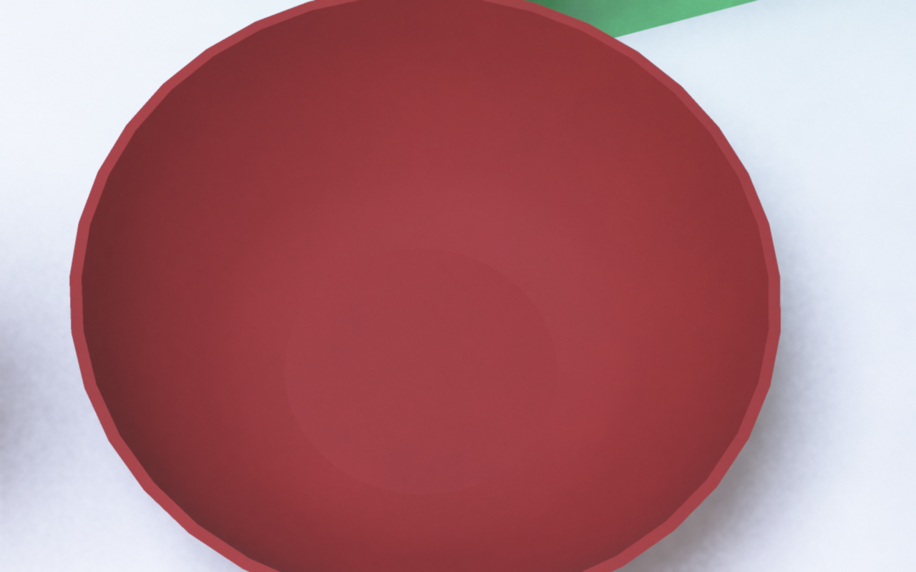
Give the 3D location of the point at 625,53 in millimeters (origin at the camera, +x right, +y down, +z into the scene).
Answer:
(44, -62, 577)

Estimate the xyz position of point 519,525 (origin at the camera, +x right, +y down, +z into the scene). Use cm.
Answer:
(1.6, 6.2, 56.2)

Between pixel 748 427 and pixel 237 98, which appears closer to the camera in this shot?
pixel 748 427

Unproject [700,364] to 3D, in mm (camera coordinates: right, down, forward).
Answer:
(63, 20, 565)

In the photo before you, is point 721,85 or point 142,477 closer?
point 142,477

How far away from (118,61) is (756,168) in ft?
0.618

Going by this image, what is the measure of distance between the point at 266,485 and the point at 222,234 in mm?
72

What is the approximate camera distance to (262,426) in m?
0.577

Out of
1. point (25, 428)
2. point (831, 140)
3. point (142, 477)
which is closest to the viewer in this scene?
point (142, 477)

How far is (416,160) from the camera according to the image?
608mm

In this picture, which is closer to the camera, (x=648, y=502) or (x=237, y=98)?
(x=648, y=502)

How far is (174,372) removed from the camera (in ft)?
1.858

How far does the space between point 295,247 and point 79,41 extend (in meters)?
0.098

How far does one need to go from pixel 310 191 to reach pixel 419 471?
0.282 ft

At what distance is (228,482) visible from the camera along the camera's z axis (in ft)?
1.819

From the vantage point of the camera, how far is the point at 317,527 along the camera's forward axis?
1.828 feet

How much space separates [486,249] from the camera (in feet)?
1.990

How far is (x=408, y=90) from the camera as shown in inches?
23.64

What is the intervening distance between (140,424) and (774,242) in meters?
0.192

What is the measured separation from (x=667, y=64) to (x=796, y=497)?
141 millimetres

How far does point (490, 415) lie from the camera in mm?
584

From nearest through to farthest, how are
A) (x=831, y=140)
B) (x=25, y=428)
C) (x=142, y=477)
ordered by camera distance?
(x=142, y=477) < (x=25, y=428) < (x=831, y=140)

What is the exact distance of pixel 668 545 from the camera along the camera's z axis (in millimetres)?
573
